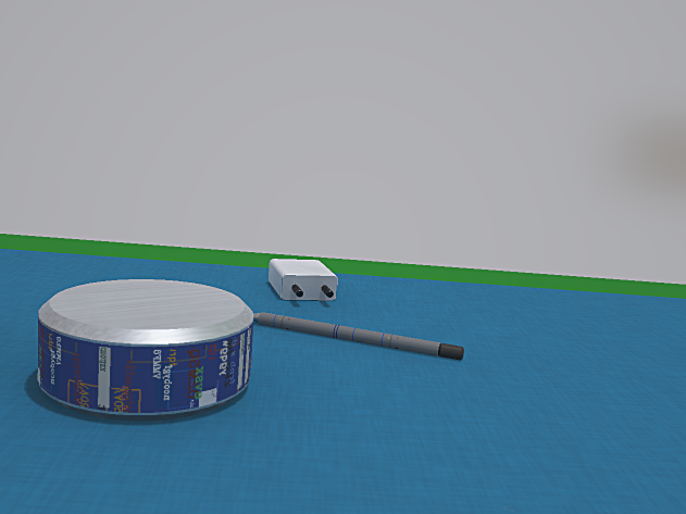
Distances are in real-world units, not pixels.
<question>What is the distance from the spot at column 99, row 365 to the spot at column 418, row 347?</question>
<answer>about 17 centimetres</answer>
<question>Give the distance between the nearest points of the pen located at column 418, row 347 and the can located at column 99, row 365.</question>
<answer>about 6 centimetres</answer>
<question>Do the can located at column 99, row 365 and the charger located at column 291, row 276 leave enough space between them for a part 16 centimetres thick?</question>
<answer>no</answer>
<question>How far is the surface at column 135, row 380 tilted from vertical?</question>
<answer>about 0°</answer>
